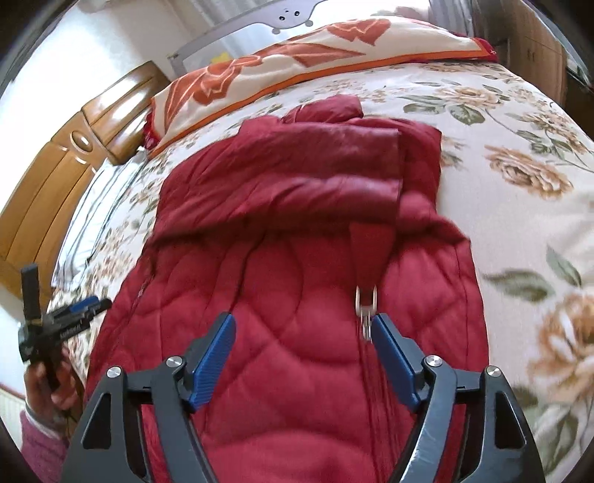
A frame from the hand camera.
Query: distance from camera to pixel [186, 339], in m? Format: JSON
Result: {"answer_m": 0.199}
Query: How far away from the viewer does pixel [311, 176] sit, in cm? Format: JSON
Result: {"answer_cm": 22.0}
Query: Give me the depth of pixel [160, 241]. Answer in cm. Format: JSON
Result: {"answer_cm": 30.3}
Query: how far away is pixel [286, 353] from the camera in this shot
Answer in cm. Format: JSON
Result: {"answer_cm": 16.2}
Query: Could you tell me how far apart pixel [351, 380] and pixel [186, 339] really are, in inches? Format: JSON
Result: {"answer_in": 6.4}
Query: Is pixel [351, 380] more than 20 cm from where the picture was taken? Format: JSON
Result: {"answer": false}
